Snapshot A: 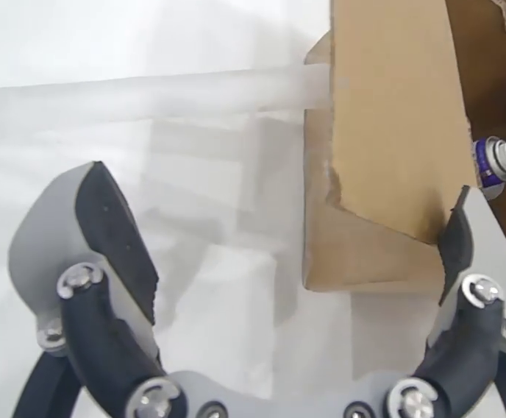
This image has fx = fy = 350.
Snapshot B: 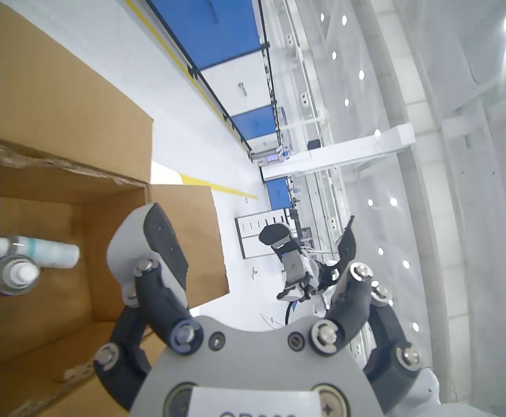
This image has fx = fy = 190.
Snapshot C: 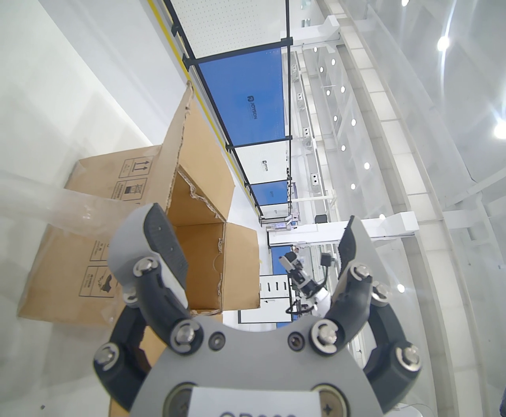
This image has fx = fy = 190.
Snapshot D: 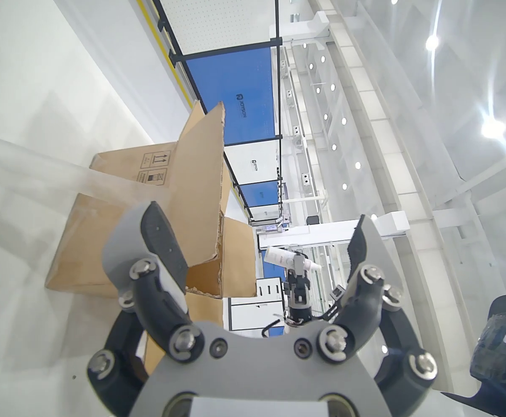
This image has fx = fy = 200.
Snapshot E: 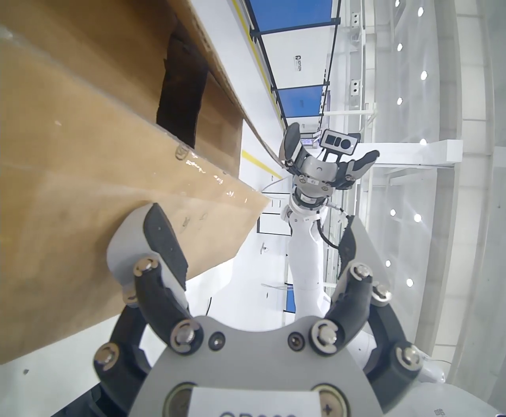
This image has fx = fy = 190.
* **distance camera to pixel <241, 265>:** 2684 mm
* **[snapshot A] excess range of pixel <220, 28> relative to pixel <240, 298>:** 47 mm
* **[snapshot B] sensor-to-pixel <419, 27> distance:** 3256 mm
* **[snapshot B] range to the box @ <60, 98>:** 185 mm
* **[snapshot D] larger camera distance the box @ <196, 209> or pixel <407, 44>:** pixel <407, 44>
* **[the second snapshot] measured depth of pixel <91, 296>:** 325 mm
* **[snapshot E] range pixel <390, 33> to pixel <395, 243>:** 5836 mm
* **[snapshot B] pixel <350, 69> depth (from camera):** 4881 mm
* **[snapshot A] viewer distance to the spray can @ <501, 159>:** 282 mm
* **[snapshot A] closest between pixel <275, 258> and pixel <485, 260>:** pixel <485, 260>
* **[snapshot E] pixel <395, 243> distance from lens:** 5329 mm
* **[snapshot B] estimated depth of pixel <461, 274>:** 3860 mm
